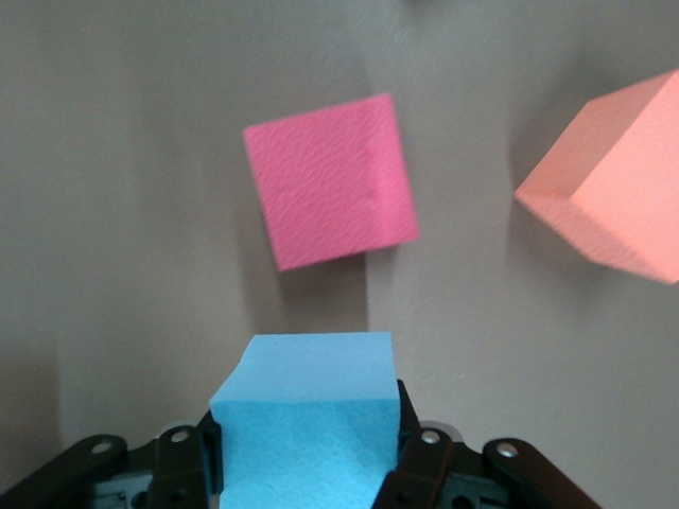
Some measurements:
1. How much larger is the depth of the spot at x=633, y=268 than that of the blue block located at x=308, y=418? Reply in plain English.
About 7.1 centimeters further away.
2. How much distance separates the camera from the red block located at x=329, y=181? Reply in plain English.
Its depth is about 16.5 centimeters.
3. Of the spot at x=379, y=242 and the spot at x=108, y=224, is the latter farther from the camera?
yes
